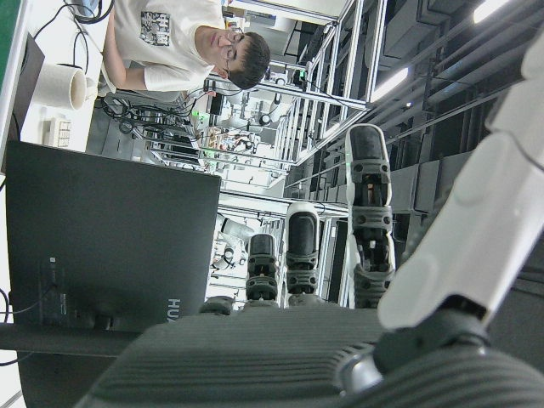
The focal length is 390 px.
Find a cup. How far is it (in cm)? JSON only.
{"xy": [61, 85], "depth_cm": 77.4}
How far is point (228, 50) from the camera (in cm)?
143.1
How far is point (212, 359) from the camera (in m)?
0.080
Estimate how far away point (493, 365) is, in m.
0.062
